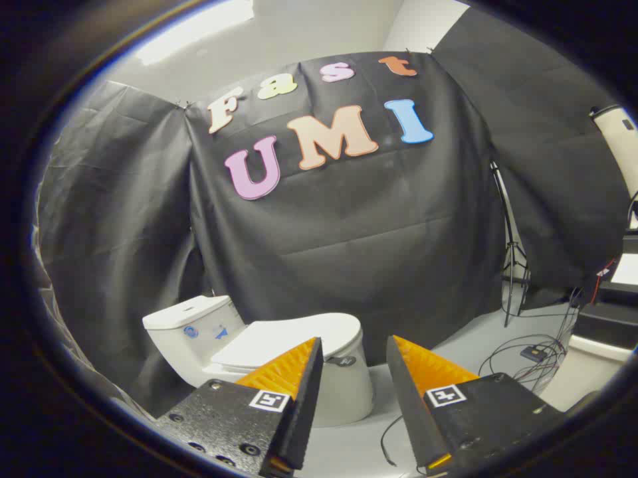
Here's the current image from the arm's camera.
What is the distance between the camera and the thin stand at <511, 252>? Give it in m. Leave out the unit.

0.762

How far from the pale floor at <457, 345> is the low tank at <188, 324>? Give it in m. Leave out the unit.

1.096

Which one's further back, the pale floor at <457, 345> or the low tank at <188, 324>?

pale floor

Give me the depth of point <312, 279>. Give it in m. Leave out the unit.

0.879

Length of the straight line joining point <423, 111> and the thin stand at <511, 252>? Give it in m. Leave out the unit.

0.948

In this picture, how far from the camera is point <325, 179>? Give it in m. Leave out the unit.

0.870

